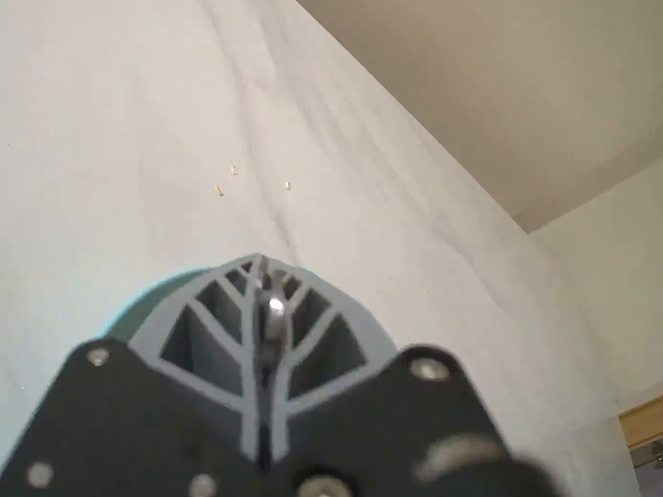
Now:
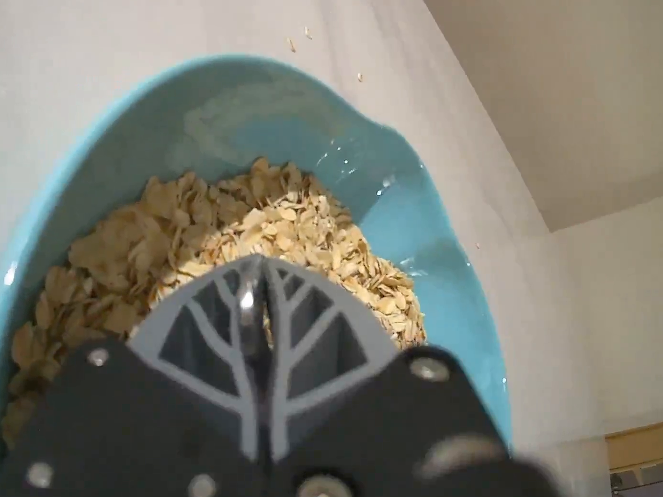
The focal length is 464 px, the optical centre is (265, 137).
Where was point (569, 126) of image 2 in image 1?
[522, 134]
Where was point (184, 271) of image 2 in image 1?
hidden
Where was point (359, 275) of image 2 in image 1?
hidden
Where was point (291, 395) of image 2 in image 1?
on the gripper
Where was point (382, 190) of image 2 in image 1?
hidden
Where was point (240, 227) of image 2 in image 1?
hidden
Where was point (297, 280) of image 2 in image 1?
on the gripper
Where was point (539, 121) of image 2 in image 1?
[492, 135]
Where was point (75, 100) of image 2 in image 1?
[65, 318]
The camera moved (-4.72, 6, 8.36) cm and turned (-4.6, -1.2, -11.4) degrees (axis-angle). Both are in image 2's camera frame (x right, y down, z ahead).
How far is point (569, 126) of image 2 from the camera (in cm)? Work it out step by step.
Same point in image 1: (522, 134)
Lens distortion: too large to triangulate
Depth by eye ~ 107.1 cm
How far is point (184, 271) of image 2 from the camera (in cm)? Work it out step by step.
Same point in image 1: hidden, so can't triangulate
Depth by eye ~ 12.9 cm
